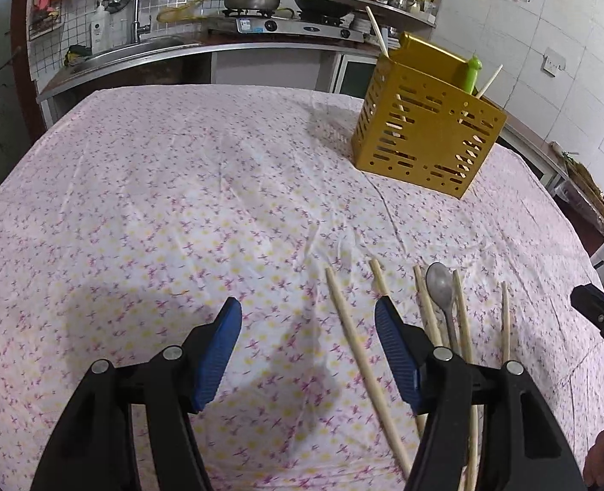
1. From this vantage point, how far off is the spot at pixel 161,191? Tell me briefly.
About 8.1 inches from the camera.
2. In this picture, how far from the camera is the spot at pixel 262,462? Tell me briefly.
4.1 inches from the camera.
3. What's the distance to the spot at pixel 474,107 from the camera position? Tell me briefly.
Its depth is about 8.1 inches.
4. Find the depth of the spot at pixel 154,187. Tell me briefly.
Approximately 8.2 inches.
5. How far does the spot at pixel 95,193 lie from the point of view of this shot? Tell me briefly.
About 7.4 inches from the camera.
